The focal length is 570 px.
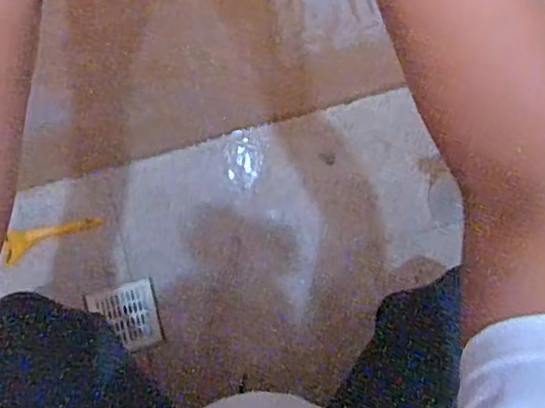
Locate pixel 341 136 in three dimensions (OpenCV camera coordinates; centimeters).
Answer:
(10.8, -10.6, 89.8)

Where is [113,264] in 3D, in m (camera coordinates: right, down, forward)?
(-0.239, 0.090, 0.863)

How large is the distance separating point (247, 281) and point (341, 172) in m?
0.22

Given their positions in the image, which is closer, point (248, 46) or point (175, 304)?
point (248, 46)

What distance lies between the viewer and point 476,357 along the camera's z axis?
247 millimetres

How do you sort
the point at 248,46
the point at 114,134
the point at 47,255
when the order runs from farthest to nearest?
the point at 47,255, the point at 114,134, the point at 248,46

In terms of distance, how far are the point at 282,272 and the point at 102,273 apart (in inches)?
10.63

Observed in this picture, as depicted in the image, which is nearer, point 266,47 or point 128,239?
point 266,47

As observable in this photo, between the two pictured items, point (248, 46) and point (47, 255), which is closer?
point (248, 46)

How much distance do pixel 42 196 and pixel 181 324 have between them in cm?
28.6

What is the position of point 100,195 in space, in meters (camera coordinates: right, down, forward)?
(-0.265, -0.013, 0.881)

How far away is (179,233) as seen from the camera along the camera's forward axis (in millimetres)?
877

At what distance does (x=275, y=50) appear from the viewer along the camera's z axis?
0.71 metres

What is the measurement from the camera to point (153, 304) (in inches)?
33.53

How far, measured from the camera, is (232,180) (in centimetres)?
88.6

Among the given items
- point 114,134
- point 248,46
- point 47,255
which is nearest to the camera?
point 248,46

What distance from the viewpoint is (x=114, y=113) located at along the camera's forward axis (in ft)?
2.35

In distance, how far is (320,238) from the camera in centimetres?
87.3

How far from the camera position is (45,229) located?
858mm

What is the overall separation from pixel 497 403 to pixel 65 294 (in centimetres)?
72.8

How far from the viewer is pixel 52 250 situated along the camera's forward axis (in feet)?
2.80

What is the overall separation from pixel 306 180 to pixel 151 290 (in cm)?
28.9

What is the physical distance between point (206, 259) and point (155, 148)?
18.9cm
